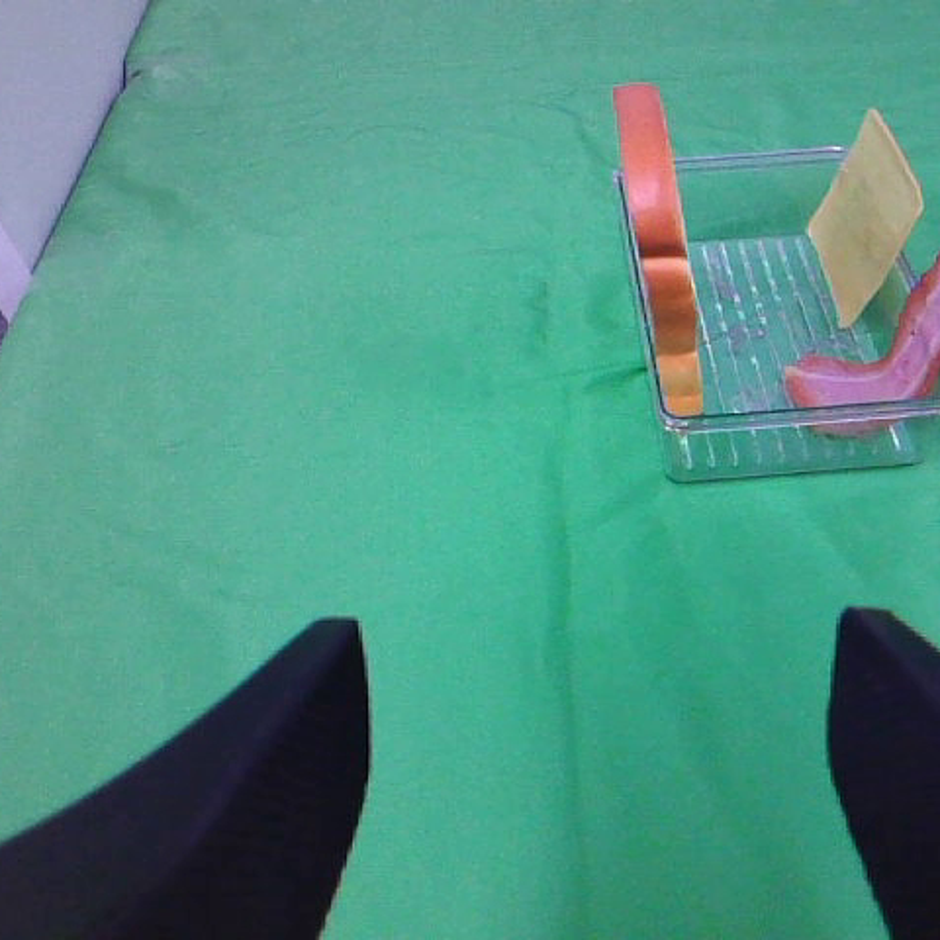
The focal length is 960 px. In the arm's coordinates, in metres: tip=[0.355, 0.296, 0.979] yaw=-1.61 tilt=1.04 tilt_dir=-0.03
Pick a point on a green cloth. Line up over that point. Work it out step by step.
Green cloth: pixel (320, 371)
Where the gripper would land: below the image
Gap right in the image ≈ -0.138 m
Gap up in the image ≈ 0.282 m
Image right, in the arm's axes = (cos(yaw), sin(yaw)) = (cos(-1.61), sin(-1.61)) = (-0.039, -0.999)
Image up, in the arm's axes = (-sin(yaw), cos(yaw)) = (0.999, -0.039)
Move = gap right × image right + gap up × image up = -0.138 × (-0.039, -0.999) + 0.282 × (0.999, -0.039) = (0.287, 0.127) m
Goal = tip + move = (0.355, 0.296) + (0.287, 0.127) = (0.642, 0.423) m
Length of the move = √(0.287² + 0.127²) = 0.314 m
Lined up before the move (within 0.02 m)? 0.314 ≥ 0.02, so no
